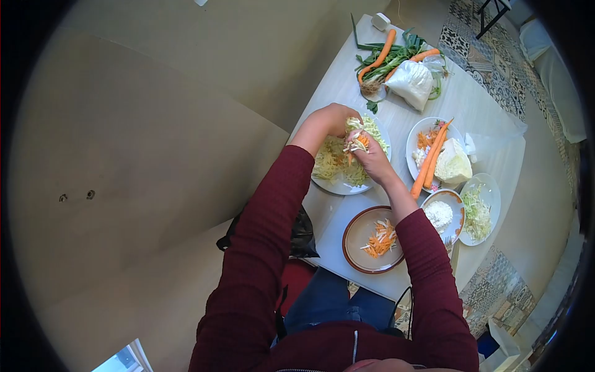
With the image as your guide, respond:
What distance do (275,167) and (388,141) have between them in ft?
1.026

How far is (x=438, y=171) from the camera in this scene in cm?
39.2

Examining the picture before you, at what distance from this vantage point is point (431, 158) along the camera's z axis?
0.402 m

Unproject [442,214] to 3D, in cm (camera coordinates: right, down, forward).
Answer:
(38.4, 6.4, 41.0)

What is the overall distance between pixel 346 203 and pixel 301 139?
0.252 metres

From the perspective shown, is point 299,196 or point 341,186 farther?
point 341,186

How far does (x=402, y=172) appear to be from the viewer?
0.453 metres

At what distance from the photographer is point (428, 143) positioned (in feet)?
1.370

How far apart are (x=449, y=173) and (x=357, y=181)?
0.244 m

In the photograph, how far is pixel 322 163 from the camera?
45.8 centimetres

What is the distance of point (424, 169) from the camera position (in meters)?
0.399

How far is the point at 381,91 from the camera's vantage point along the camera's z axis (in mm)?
437

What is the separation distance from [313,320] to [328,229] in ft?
0.820

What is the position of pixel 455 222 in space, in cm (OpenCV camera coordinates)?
(43.8, 8.9, 40.0)

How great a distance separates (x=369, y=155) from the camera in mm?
353

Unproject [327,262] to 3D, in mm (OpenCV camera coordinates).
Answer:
(78, 207, 526)

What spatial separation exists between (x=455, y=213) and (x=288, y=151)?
1.597 feet

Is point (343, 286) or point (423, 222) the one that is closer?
point (423, 222)

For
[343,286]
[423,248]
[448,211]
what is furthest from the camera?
[343,286]

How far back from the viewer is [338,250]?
1.682 ft

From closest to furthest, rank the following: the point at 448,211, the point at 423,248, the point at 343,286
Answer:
the point at 423,248 < the point at 448,211 < the point at 343,286

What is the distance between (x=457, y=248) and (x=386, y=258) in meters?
0.274

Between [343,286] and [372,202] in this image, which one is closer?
[372,202]
